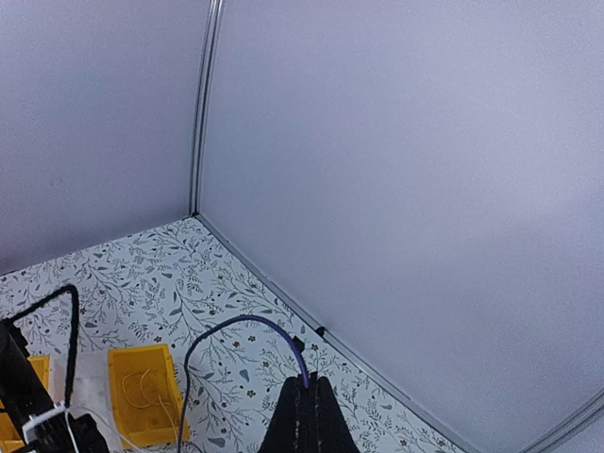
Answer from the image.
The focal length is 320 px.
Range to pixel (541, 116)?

0.350 m.

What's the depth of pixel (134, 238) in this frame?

0.883 m.

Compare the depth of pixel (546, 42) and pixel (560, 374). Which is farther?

Pixel (560, 374).

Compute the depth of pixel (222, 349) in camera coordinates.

0.651 m.

